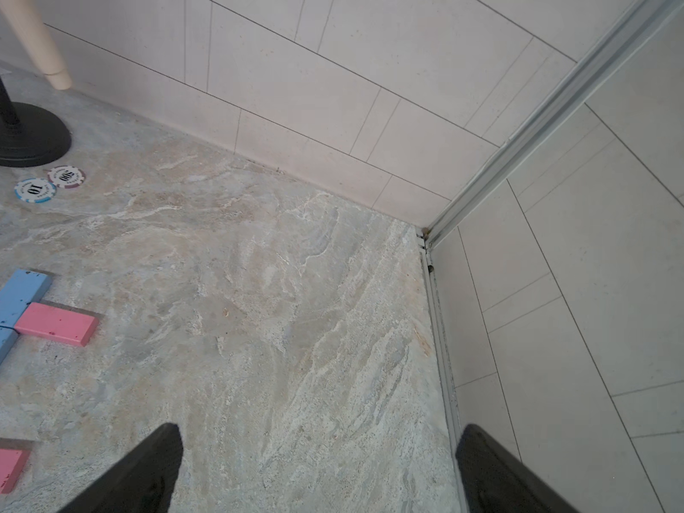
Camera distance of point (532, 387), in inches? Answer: 15.5 in.
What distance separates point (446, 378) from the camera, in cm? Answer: 47.3 cm.
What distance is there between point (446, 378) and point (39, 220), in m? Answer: 0.612 m.
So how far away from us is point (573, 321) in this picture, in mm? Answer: 371 mm.
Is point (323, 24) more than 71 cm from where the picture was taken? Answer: No.
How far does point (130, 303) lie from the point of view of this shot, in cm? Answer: 32.6 cm.
